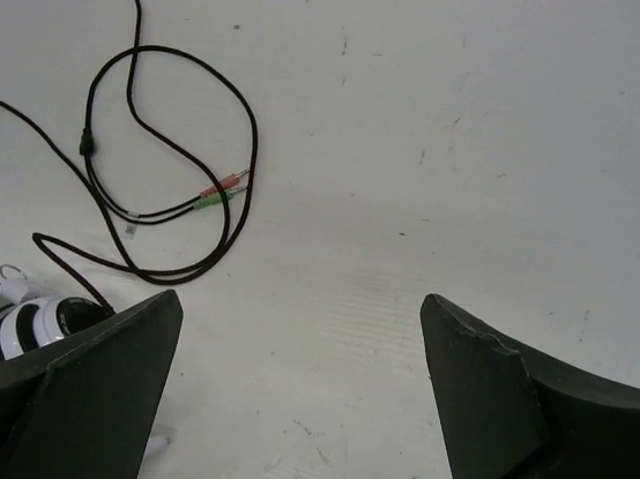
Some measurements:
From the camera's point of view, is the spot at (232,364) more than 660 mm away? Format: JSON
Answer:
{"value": false}
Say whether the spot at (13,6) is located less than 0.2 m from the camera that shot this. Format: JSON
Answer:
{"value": false}
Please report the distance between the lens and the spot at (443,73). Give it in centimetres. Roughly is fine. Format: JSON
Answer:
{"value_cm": 39}
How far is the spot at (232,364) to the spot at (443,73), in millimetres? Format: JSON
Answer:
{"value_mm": 298}
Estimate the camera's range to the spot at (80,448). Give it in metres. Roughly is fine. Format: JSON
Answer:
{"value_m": 0.09}
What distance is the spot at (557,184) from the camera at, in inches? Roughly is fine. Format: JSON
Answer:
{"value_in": 14}
